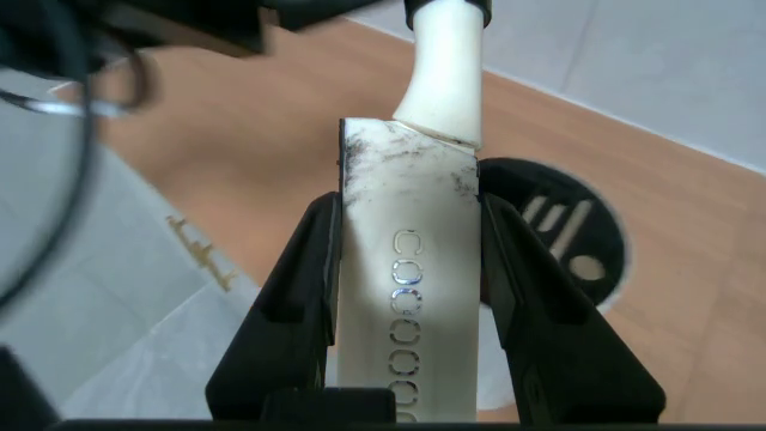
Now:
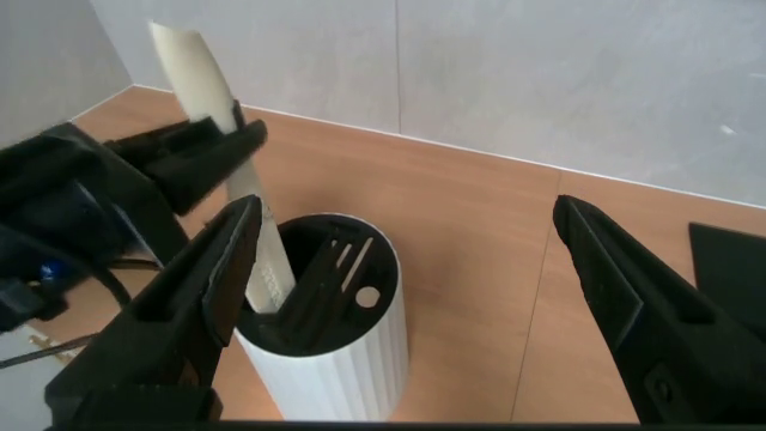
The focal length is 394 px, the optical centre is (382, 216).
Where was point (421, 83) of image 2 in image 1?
[614, 37]
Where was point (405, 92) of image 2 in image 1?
[587, 45]
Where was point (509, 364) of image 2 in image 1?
[675, 381]
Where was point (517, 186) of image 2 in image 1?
[698, 182]
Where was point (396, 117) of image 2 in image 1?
[563, 73]
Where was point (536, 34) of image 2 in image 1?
out of view
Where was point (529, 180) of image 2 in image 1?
[714, 178]
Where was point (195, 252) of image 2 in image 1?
on the gripper
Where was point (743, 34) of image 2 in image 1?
out of view
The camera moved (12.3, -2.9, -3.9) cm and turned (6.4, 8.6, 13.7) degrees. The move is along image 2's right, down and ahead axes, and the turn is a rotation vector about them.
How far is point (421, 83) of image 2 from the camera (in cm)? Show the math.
Match in image 1: (614, 37)
Lens distortion: small
Without the rotation = (614, 37) rotated by (-6.4, -8.6, -13.7) degrees = (495, 60)
Parallax in x = 495 − 421 = 74 px
Pixels from centre = 495 − 382 = 113 px
Depth = (focal length × move right − pixels from centre × move ahead) / parallax = (394 × 12.3 − 113 × (-3.9)) / 74 = (4846.2 − (-440.7)) / 74 = 5286.9 / 74 = 71.4 cm
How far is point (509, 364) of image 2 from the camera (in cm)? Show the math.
Match in image 1: (675, 381)
Lens distortion: small
Without the rotation = (675, 381) rotated by (-6.4, -8.6, -13.7) degrees = (635, 351)
Parallax in x = 635 − 509 = 126 px
Pixels from centre = 635 − 382 = 253 px
Depth = (focal length × move right − pixels from centre × move ahead) / parallax = (394 × 12.3 − 253 × (-3.9)) / 126 = (4846.2 − (-986.7)) / 126 = 5832.9 / 126 = 46.3 cm
